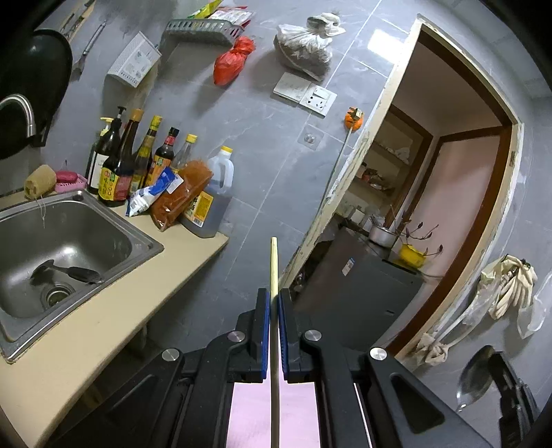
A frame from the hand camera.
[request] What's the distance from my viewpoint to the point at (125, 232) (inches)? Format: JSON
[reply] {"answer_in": 16.0}
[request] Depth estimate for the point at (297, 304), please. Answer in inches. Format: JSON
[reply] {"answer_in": 63.4}
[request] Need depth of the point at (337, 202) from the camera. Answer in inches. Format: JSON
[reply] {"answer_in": 24.2}
